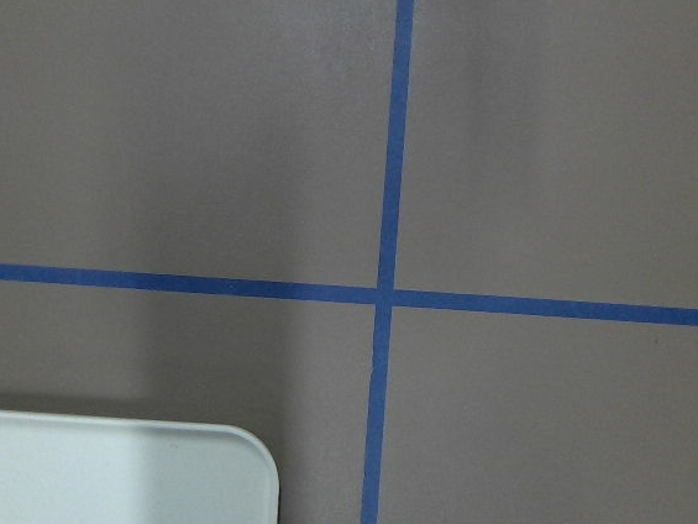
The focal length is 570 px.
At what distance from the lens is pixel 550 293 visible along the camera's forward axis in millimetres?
345

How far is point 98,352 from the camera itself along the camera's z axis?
1.140 ft

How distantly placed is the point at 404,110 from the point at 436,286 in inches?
4.24

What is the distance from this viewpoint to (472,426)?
34.8cm

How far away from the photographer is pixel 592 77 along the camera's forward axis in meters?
0.34

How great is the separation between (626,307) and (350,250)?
17.0 cm

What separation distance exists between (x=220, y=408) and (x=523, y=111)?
0.842ft

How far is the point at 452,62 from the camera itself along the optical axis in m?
0.34

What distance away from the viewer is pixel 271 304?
13.64 inches

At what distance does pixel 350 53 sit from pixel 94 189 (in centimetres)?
17.6

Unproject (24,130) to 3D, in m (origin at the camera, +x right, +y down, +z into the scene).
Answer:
(-0.198, -0.080, 0.345)

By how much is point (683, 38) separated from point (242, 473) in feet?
1.22

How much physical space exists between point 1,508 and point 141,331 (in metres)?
0.14

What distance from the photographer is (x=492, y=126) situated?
343 millimetres

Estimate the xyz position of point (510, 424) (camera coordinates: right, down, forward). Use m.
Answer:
(0.098, 0.099, 0.347)

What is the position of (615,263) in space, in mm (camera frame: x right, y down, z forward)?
(161, 1, 345)

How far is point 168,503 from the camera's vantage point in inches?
13.61

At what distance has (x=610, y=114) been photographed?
0.34 m
